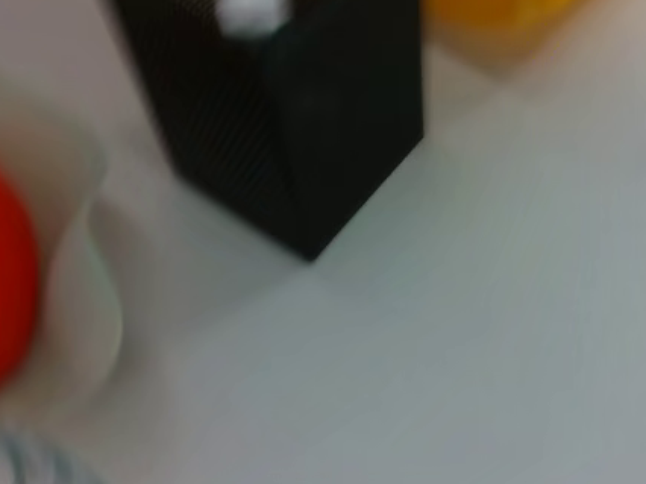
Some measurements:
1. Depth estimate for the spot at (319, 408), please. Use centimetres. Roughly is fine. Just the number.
31
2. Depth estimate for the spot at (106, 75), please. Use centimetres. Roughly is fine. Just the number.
40
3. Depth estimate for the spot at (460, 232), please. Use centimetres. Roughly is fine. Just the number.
34
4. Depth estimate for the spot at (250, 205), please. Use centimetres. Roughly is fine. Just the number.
33
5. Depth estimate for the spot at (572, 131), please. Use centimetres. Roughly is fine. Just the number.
36
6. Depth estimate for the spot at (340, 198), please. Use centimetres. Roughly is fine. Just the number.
33
